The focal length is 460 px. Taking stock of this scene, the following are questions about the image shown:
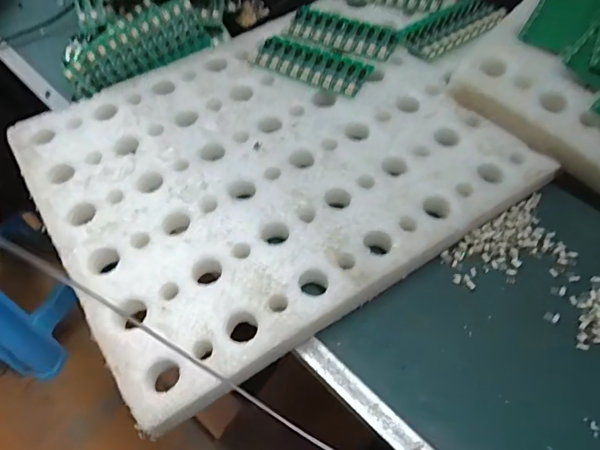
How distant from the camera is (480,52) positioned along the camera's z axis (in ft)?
1.584

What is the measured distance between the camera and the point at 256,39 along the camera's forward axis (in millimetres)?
579

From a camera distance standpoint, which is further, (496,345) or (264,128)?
(264,128)

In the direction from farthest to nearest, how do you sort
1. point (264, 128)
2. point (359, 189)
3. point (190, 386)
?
point (264, 128), point (359, 189), point (190, 386)

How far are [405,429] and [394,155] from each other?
25.6cm

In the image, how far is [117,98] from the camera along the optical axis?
1.709ft

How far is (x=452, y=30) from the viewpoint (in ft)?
1.829

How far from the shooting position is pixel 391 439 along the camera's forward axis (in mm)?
347

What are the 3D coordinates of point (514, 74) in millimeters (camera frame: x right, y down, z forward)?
(216, -152, 471)

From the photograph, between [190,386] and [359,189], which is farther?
[359,189]

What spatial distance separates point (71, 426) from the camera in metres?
1.058

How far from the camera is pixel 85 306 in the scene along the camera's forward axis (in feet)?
1.240

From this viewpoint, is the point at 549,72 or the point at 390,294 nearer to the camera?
the point at 390,294

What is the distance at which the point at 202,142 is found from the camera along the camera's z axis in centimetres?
48.1

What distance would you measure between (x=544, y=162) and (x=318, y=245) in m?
0.244

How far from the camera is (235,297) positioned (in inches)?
14.91

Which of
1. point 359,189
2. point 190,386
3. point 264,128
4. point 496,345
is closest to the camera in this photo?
point 190,386

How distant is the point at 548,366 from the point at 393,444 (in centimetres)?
14.5

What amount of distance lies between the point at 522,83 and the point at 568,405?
30.4cm

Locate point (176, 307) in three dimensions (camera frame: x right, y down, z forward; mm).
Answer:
(-102, 68, 377)

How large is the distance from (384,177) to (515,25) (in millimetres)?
229

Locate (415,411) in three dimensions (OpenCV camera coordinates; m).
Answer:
(0.090, 0.146, 0.357)

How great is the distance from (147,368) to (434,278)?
25.9 centimetres
